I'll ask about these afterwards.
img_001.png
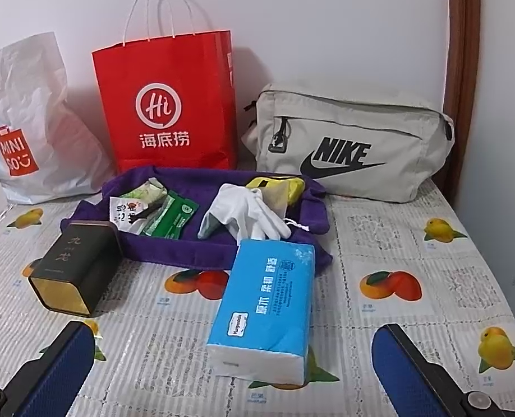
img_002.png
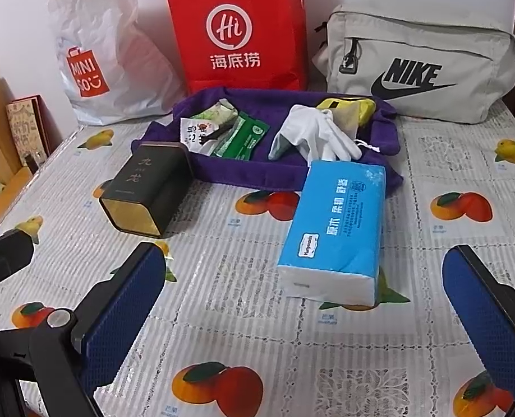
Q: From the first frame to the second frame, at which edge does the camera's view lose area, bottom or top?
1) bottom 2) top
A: 2
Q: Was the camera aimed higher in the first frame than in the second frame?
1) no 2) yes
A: 2
